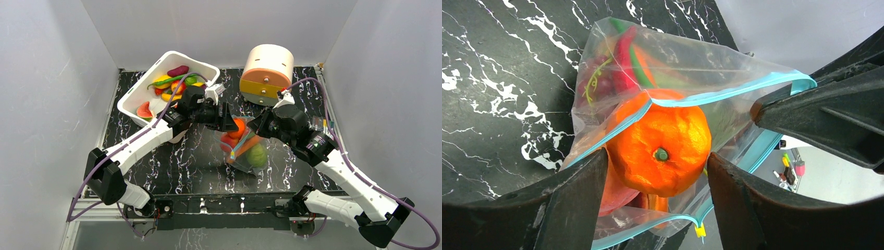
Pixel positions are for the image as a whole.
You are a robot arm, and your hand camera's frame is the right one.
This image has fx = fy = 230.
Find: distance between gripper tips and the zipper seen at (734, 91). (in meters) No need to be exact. Around 0.06m
